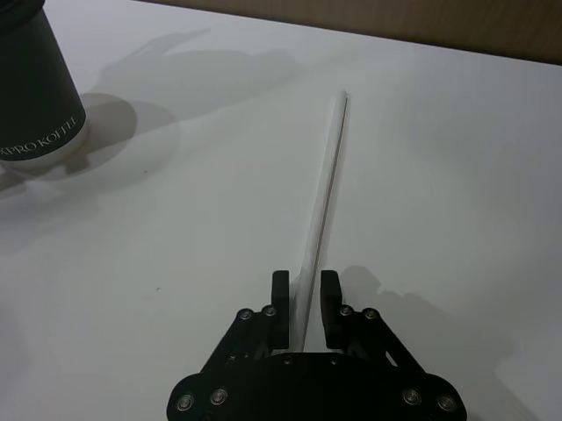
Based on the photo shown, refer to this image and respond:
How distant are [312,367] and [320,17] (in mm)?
334

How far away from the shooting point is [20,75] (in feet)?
0.59

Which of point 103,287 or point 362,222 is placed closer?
point 103,287

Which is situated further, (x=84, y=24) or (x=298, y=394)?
(x=84, y=24)

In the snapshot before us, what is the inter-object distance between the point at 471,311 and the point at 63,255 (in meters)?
0.22

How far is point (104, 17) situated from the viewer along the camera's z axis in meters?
0.36

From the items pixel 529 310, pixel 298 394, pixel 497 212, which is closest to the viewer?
pixel 298 394

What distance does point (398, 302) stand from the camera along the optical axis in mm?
179

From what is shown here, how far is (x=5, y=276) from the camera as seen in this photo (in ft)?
0.61

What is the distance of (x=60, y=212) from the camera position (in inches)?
8.23

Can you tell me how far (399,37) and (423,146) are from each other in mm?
148

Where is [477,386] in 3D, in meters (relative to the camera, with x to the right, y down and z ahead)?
(0.089, 0.080, 0.156)

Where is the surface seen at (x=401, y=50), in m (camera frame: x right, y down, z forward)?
(0.108, -0.146, 0.312)

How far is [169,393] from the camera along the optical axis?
0.502 ft

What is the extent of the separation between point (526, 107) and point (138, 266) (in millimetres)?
303

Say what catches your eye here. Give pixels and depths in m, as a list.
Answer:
- straw [325, 184]: 0.223 m
- cup [35, 87]: 0.190 m

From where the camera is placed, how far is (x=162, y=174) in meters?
0.23

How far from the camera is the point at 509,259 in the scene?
0.19 m
